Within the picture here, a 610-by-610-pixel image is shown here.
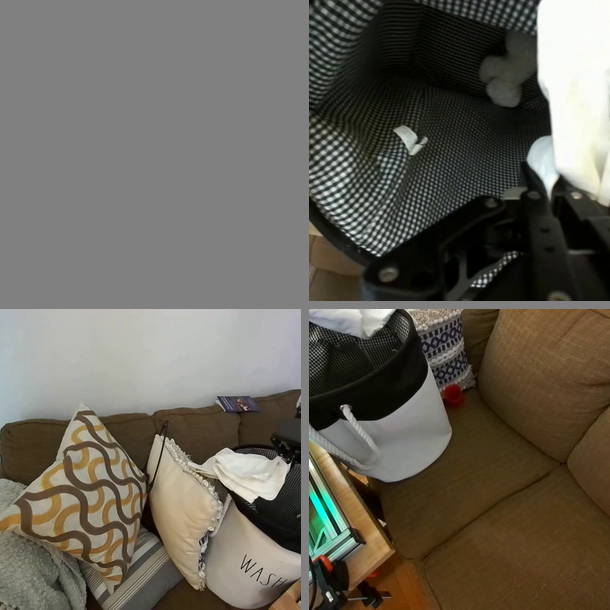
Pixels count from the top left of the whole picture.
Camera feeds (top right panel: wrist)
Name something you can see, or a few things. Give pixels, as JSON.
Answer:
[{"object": "label", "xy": [406, 136]}]

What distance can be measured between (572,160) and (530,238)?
0.07m

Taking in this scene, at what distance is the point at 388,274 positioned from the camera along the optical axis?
86 mm

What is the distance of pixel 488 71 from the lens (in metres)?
0.52

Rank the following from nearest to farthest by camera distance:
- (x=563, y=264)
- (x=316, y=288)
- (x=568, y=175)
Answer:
(x=563, y=264)
(x=568, y=175)
(x=316, y=288)

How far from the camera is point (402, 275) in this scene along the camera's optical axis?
8.6 cm

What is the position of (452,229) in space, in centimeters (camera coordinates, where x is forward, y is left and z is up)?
(10.4, 0.2, -2.7)

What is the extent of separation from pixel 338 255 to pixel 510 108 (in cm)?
84.6

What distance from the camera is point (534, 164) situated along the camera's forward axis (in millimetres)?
159

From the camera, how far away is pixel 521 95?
52.9 centimetres

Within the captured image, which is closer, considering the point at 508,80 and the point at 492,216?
the point at 492,216

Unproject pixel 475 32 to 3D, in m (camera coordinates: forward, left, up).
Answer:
(0.506, -0.027, 0.195)

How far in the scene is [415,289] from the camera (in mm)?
86

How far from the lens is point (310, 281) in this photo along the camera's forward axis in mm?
1134

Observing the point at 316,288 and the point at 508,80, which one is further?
the point at 316,288

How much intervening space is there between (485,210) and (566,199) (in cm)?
3.5

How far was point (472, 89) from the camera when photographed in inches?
21.60
